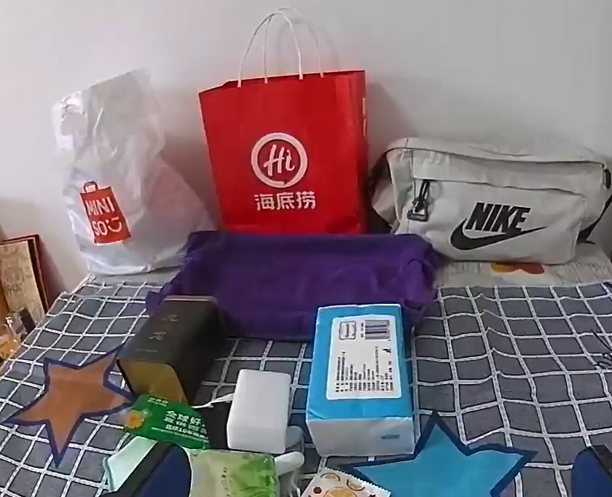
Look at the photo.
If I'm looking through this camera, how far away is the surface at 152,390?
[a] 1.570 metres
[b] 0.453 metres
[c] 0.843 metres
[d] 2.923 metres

b

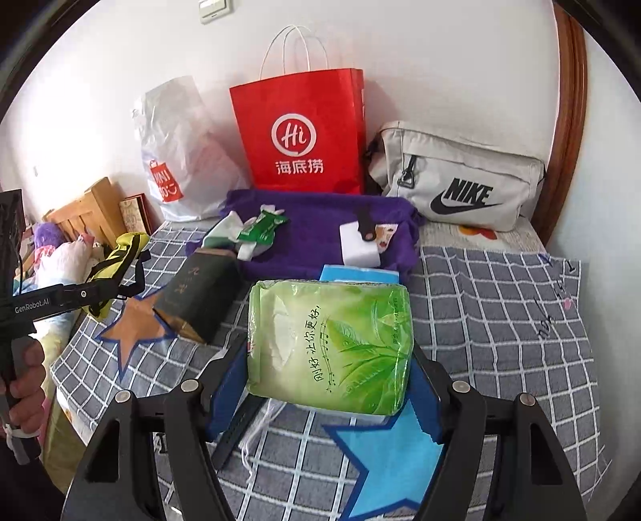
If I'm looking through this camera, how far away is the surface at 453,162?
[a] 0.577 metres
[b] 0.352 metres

b

